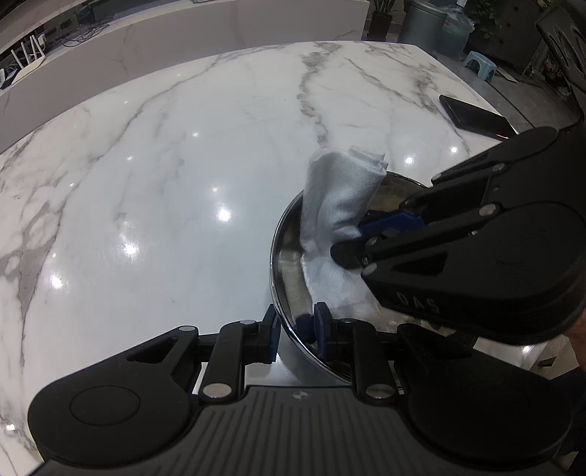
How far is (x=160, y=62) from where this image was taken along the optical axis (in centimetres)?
102.0

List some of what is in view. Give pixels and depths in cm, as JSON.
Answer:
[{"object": "counter", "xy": [164, 183], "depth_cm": 23.7}, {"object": "steel bowl", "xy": [285, 235], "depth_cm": 15.8}]

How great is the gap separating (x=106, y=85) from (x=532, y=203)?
150.8 cm

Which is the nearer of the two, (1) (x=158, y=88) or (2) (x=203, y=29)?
(1) (x=158, y=88)

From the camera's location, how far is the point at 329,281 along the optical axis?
6.70 inches

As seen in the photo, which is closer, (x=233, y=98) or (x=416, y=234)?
(x=416, y=234)

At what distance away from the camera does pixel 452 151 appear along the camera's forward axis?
301 mm

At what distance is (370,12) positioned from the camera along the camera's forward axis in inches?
49.00

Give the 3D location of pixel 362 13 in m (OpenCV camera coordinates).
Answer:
(0.385, -1.287, 1.164)

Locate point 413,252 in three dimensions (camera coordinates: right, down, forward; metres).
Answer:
(0.044, 0.005, 0.095)

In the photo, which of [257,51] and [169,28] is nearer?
[257,51]

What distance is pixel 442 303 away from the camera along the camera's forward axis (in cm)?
7.1

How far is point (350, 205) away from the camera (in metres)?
0.144

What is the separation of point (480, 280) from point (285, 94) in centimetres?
32.8

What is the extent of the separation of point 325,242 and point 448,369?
11.1cm

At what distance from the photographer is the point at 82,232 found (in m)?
0.205

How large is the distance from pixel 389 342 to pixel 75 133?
42.0cm

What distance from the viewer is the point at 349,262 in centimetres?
16.8
